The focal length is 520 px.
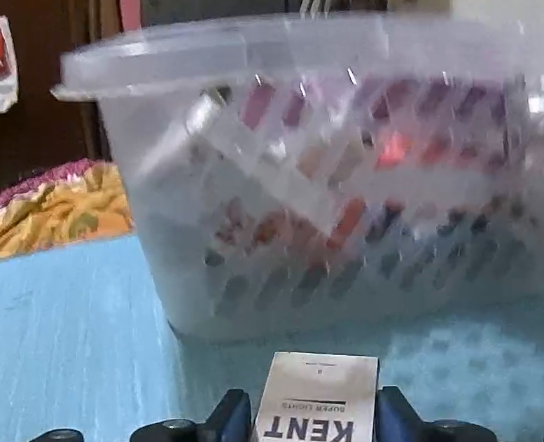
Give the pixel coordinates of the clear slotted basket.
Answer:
[347,206]

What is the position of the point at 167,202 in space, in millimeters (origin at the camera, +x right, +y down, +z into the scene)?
(-40, -8, 197)

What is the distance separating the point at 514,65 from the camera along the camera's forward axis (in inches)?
6.84

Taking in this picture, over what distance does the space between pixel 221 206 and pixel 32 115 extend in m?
2.318

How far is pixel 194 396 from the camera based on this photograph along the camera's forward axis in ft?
0.660

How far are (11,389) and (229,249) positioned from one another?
12.0cm

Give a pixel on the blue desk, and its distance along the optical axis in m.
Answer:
[32, 346], 0.236 m

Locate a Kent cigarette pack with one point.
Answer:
[309, 437]

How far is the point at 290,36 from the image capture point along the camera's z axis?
6.41 inches

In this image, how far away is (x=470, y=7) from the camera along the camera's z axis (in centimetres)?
117.1

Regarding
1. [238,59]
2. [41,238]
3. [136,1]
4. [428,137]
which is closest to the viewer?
[238,59]

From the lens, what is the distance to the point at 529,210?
8.84 inches

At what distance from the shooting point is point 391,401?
131mm

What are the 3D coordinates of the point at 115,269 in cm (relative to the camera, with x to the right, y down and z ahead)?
(-9.4, 2.7, 30.2)

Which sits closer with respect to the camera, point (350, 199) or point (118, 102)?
point (118, 102)

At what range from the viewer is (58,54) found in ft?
6.970

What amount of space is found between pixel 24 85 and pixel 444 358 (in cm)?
236.2

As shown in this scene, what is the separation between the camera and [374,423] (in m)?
0.134

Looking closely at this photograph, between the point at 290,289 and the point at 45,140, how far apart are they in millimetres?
2319

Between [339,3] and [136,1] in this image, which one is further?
[136,1]
